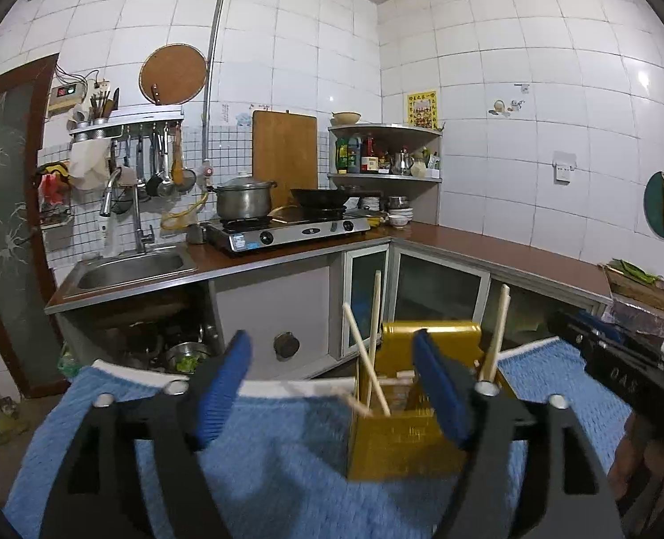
The 3D distance between the gas stove near [285, 235] and point [393, 41] comes to 187.5 cm.
Measured from the camera, the blue towel near [264, 460] is 25.5 cm away.
The range from the camera to the sink near [131, 271] is 82.4 cm.
The yellow slotted utensil holder near [401, 439] and the gas stove near [285, 235] differ in depth, and the closer of them is the yellow slotted utensil holder.
The distance from the camera to point [424, 407] is 26.6 cm.
Point [430, 203] has a depth from the camera of 175.4 cm.
